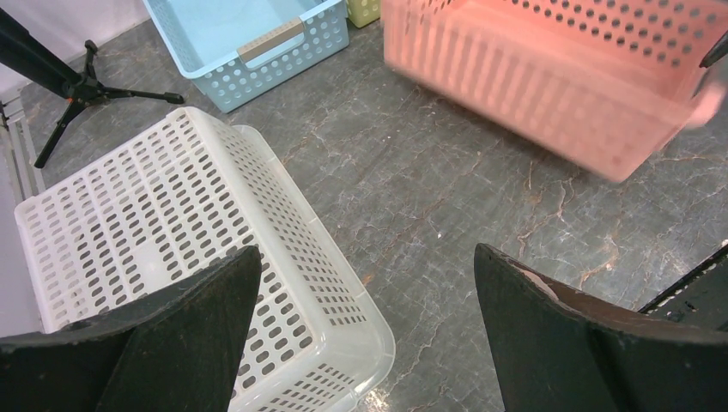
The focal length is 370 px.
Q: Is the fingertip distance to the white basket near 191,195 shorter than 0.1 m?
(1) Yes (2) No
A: 2
